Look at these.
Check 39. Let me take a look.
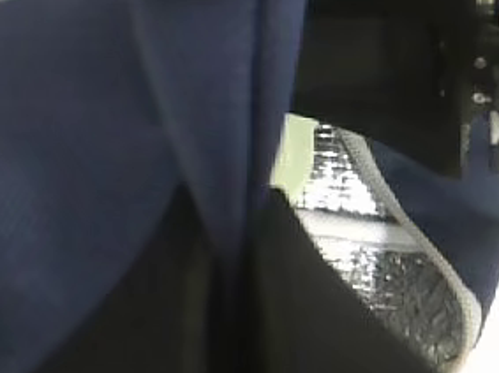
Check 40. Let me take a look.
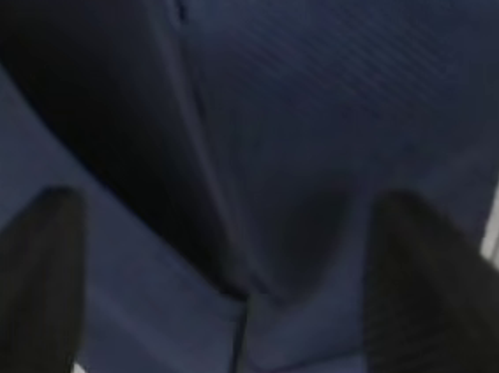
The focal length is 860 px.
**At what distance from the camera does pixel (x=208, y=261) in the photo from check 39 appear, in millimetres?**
98 mm.

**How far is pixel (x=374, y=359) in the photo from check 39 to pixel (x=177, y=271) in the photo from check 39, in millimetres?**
About 24 mm.

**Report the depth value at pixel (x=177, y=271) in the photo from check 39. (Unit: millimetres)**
93 mm.

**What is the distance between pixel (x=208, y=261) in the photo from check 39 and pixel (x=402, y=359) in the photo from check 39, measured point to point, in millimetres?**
About 26 mm apart.

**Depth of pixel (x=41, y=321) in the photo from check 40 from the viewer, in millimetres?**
99 mm or so.

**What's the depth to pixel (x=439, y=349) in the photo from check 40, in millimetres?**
About 95 mm from the camera.

